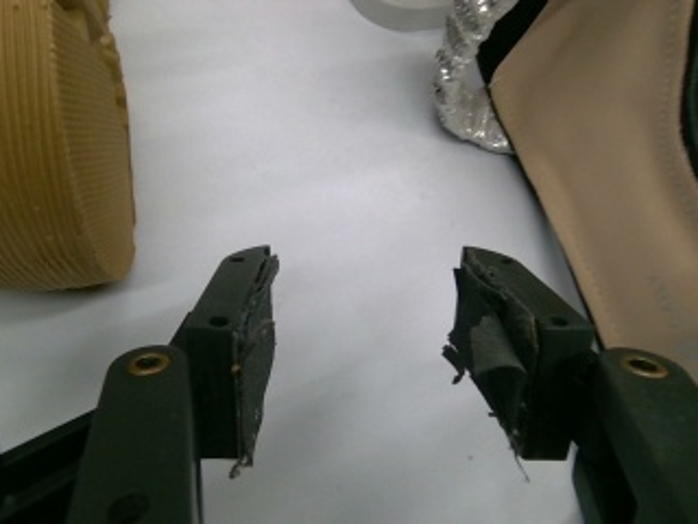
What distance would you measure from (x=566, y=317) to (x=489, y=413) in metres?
0.07

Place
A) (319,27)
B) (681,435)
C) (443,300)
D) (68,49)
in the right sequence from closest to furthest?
1. (681,435)
2. (68,49)
3. (443,300)
4. (319,27)

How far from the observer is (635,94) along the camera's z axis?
15.0cm

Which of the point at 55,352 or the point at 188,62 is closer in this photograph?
the point at 55,352

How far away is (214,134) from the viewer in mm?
174

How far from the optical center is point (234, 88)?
7.43 inches

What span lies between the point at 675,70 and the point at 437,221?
0.08 meters

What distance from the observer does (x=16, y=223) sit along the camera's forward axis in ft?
0.27

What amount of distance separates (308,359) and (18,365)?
0.08 m

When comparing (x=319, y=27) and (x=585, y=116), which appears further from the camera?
(x=319, y=27)

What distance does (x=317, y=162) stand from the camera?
0.580 feet

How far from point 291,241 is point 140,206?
0.05 metres

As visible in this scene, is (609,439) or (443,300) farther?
(443,300)

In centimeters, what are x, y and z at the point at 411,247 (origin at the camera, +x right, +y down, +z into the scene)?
(2.1, -0.5, 16.5)

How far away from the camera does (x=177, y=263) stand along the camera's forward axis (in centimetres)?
14.3

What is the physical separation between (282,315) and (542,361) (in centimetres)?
8.3

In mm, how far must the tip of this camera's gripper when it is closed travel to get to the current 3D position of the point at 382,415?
41

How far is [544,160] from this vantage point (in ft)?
0.59

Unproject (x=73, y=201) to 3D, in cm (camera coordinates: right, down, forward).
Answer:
(-5.1, -1.1, 8.4)

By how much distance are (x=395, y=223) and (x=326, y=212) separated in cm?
2.5

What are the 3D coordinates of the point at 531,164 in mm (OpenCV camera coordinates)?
(70, -37, 184)

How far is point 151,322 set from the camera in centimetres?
13.1

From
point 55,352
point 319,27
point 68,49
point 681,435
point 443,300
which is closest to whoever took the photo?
point 681,435

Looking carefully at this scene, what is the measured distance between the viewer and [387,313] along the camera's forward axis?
14.9cm

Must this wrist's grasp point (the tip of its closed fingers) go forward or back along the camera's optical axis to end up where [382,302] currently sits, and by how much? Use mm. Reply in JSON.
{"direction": "forward", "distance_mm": 38}

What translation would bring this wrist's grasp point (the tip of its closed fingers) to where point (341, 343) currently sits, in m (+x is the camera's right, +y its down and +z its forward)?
(-0.007, 0.018, 0.028)

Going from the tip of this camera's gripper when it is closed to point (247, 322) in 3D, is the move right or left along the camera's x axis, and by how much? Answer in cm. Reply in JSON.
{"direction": "left", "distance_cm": 2.2}
